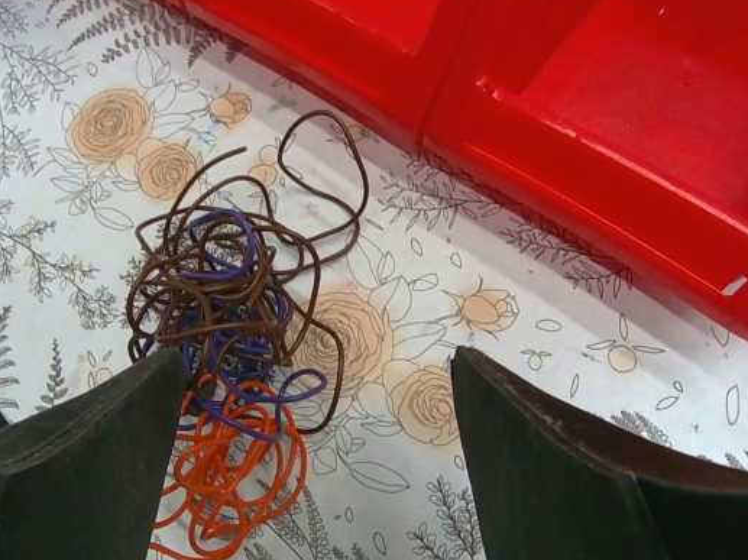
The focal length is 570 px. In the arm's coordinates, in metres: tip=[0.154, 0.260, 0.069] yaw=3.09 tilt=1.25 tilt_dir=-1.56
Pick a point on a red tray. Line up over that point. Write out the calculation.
Red tray: at (599, 74)
Going straight down, the gripper lands at: (345, 400)
Gap right in the image ≈ 0.103 m
Gap up in the image ≈ 0.124 m
Image right, in the arm's axes = (cos(yaw), sin(yaw)) = (cos(3.09), sin(3.09)) = (-0.999, 0.052)
Image up, in the arm's axes = (-sin(yaw), cos(yaw)) = (-0.052, -0.999)
Move = gap right × image right + gap up × image up = 0.103 × (-0.999, 0.052) + 0.124 × (-0.052, -0.999) = (-0.109, -0.119) m
Target = tip + move = (0.154, 0.260) + (-0.109, -0.119) = (0.045, 0.141) m
Length of the move = √((-0.109)² + (-0.119)²) = 0.161 m
Lined up before moving (within 0.02 m)? 0.161 ≥ 0.02, so no
